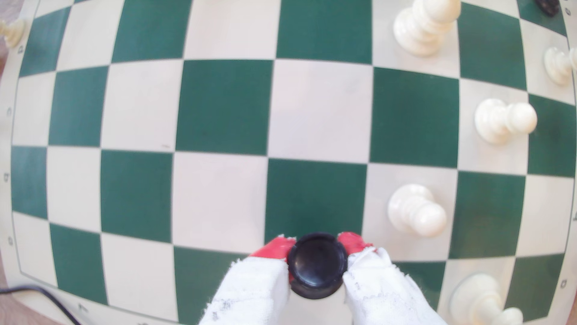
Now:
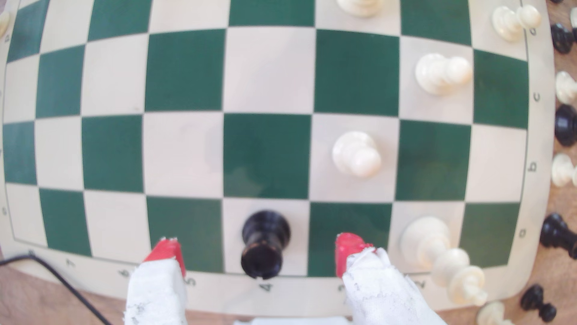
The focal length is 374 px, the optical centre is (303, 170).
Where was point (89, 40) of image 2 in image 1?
[114, 61]
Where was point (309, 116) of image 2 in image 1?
[365, 166]
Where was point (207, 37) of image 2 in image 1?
[251, 69]
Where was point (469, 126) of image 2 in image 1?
[523, 177]
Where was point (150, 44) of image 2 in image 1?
[184, 72]
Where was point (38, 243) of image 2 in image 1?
[47, 282]
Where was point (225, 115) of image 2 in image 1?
[270, 160]
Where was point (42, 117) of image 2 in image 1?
[55, 144]
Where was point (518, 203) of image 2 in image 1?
[563, 254]
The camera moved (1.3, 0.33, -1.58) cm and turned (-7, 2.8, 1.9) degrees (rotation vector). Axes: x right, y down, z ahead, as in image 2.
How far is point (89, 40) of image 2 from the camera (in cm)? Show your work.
Same point in image 1: (114, 61)
Lens distortion: too large to triangulate
Depth by eye ≈ 13.9 cm
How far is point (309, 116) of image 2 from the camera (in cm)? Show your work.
Same point in image 1: (365, 166)
Lens distortion: small
Without the rotation = (365, 166) rotated by (7, -2.8, -1.9) degrees = (346, 118)
Disparity in x = 346 - 309 = 37 px
Pixels from centre = 346 - 303 = 43 px
Depth = (focal length · move right - pixels from centre · move ahead) / disparity = (374 · 1.3 - 43 · (-1.58)) / 37 = (486.2 - (-67.94)) / 37 = 554.14 / 37 = 15.0 cm
